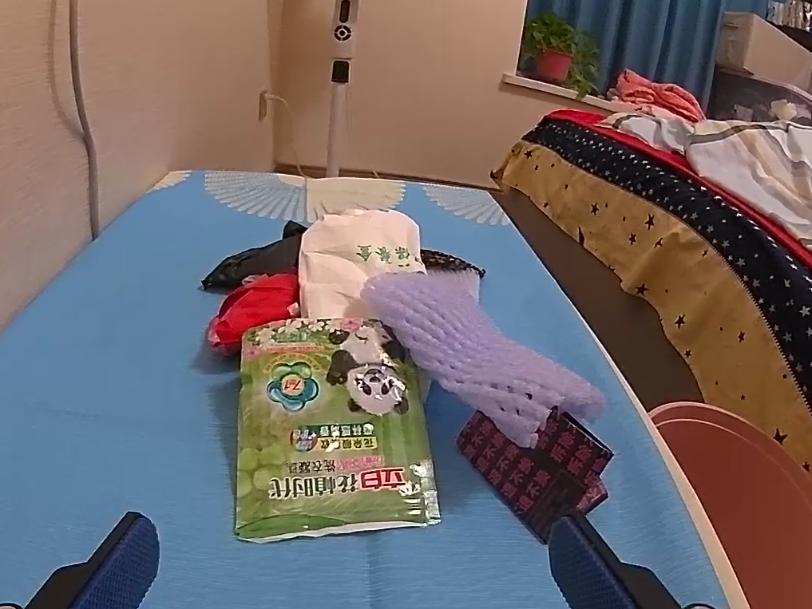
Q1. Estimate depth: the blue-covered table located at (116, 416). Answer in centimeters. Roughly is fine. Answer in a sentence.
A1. The range from the camera to the blue-covered table located at (116, 416) is 26cm.

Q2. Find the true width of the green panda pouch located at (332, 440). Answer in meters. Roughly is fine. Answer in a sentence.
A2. To grasp the green panda pouch located at (332, 440), the gripper must open about 0.10m.

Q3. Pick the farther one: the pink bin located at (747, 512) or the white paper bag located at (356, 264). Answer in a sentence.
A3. Between the pink bin located at (747, 512) and the white paper bag located at (356, 264), the greater distance from the camera belongs to the pink bin.

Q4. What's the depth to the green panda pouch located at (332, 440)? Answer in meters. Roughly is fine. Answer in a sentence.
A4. Measured from the camera, the green panda pouch located at (332, 440) is 0.25m away.

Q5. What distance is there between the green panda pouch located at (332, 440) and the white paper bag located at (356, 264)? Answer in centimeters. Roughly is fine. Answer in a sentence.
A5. A straight line from the green panda pouch located at (332, 440) to the white paper bag located at (356, 264) would be 12cm long.

